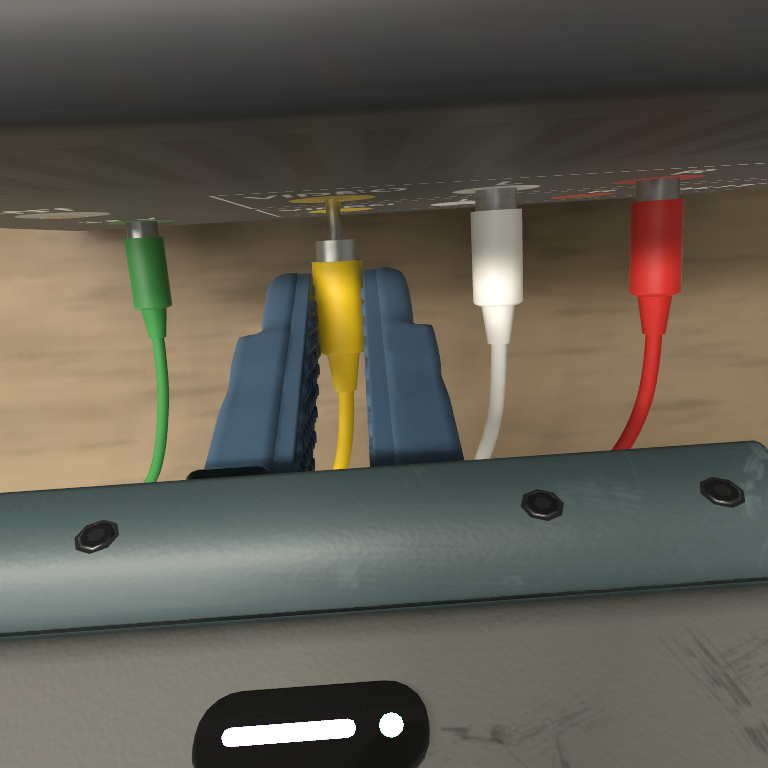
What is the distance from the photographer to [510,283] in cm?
15.5

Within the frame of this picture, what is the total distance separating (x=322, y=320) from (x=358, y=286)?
12 mm

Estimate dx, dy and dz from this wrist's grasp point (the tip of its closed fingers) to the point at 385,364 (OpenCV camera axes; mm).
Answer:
(11, 16, -41)

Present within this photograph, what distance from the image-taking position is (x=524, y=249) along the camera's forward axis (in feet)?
0.84

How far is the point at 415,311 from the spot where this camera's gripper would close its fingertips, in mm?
102

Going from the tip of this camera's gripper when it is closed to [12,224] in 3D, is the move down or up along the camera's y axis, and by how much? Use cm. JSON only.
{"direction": "up", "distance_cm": 2.4}

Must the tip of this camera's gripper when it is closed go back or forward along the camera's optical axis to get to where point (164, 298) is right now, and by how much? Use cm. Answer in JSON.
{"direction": "forward", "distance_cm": 4.7}

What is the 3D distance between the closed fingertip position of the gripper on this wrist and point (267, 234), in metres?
0.10

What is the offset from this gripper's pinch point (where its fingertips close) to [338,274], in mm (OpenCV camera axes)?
(0, -6, -10)

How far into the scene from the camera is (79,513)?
0.244 ft

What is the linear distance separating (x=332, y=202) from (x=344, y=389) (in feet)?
0.15

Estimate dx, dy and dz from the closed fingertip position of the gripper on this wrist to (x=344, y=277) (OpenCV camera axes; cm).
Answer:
(0.2, -0.6, -0.9)

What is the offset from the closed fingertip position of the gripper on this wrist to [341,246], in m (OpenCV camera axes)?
(0.001, -0.013, -0.010)

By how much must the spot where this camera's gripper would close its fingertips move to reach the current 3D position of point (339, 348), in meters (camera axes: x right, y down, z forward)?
(0.000, 0.011, -0.006)

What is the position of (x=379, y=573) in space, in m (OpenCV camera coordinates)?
(0.000, 0.020, 0.065)

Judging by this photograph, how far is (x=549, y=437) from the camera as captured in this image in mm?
275

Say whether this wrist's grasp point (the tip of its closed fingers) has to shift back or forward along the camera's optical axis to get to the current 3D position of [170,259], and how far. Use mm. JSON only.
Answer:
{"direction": "forward", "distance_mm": 91}

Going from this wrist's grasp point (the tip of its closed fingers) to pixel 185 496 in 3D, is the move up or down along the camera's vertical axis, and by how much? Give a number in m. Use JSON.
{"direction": "down", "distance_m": 0.033}

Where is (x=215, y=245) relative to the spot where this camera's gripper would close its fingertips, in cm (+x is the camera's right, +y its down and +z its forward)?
(-5.6, -3.5, 9.1)
